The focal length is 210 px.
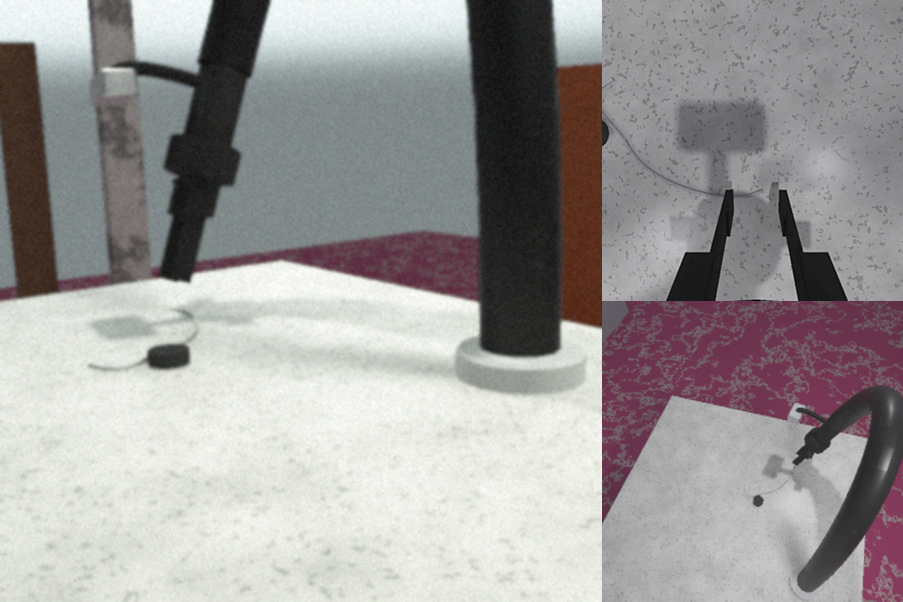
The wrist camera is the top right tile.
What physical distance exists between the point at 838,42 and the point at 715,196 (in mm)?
181

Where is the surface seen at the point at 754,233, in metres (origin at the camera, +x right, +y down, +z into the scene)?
(0.002, 0.080, 0.203)

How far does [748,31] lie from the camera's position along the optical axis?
204 mm

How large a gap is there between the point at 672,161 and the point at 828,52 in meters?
0.181

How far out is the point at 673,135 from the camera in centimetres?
21.5

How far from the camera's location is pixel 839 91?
0.192m

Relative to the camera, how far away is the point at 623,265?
22.3 centimetres

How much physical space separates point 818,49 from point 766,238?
18.2 centimetres

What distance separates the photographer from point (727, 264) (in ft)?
0.678

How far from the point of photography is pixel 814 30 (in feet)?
0.641

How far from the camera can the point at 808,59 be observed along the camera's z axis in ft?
0.643

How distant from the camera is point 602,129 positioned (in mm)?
218

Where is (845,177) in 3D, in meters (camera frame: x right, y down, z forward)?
(0.083, 0.024, 0.191)

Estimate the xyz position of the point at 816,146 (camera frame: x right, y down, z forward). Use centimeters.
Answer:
(5.8, -0.4, 19.5)

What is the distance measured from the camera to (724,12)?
0.682ft

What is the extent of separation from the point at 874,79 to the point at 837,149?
0.069m
